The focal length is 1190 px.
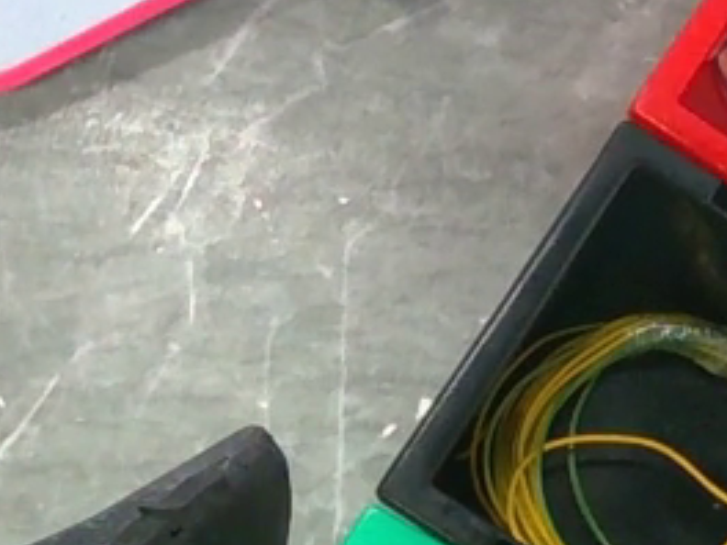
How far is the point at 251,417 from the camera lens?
1.230 feet

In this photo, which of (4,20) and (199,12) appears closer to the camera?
(4,20)

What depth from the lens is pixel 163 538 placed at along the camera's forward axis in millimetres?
109

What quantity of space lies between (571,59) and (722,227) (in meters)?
0.11

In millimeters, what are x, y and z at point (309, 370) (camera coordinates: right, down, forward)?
(-15, 31, 378)

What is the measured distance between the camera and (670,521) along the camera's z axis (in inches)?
14.12

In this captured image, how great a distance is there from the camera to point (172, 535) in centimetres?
11.1

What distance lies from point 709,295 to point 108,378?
0.19 metres

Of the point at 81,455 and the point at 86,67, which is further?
the point at 86,67

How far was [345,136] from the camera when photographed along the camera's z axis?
15.64 inches

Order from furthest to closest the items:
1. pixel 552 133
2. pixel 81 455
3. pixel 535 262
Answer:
pixel 552 133 → pixel 81 455 → pixel 535 262

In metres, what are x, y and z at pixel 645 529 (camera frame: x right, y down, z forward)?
(0.088, 0.080, 0.358)

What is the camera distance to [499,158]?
1.296 feet

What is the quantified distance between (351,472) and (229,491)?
0.807ft

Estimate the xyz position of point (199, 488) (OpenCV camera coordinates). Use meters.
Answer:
(-0.016, 0.022, 0.123)

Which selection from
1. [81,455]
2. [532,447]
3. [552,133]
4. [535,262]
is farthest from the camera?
[552,133]

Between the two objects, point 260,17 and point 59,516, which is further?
point 260,17

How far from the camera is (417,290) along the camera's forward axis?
1.261 ft

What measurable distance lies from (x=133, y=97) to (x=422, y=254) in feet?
0.34

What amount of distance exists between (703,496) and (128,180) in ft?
0.68

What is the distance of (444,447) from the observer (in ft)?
0.95

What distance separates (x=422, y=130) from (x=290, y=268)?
0.06 m

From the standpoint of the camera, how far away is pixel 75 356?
14.97 inches
